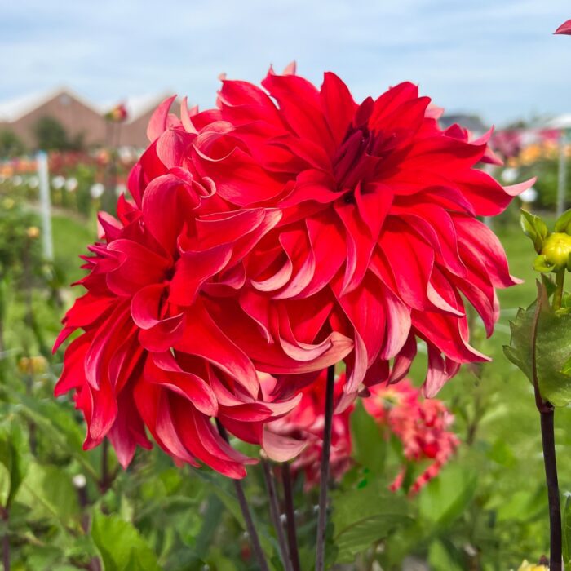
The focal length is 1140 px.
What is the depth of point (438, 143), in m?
0.682
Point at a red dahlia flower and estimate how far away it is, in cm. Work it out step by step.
Pixel: (175, 320)
Endpoints: (156, 114), (192, 463)
Apparent size = √((192 - 156)² + (463 - 114)²) = 351 px
True size ≈ 20.1 cm
Distance = focal length × true size / apparent size = 1140 × 20.1 / 351 = 65.3 cm
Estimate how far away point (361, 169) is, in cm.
68.3
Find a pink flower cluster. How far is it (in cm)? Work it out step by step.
Pixel: (414, 427)
Endpoints: (386, 385), (440, 470)
Apparent size = √((440 - 386)² + (470 - 385)²) = 101 px
True size ≈ 10.1 cm
Distance = focal length × true size / apparent size = 1140 × 10.1 / 101 = 114.0 cm
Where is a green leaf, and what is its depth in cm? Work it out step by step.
Pixel: (365, 518)
Endpoints: (334, 542), (395, 493)
Apparent size = √((395 - 334)² + (542 - 493)²) = 78 px
True size ≈ 5.9 cm
Distance = focal length × true size / apparent size = 1140 × 5.9 / 78 = 86.2 cm
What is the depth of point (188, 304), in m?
0.641
